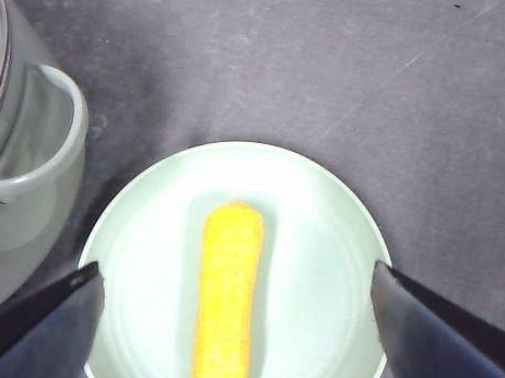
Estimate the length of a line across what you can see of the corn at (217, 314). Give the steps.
Physical span ≈ 3.4 cm
Edges: (196, 312), (252, 318)
Span in pixels = √((252 - 196)² + (318 - 312)²) = 56 px
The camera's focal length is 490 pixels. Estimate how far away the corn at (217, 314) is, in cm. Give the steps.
Depth = focal length × physical span / span in pixels = 490 × 3.4 / 56 = 29.8 cm
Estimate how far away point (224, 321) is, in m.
0.29
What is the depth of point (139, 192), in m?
0.34
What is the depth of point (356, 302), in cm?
32.4
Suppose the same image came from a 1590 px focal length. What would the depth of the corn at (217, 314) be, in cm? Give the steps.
Depth = focal length × physical span / span in pixels = 1590 × 3.4 / 56 = 96.5 cm
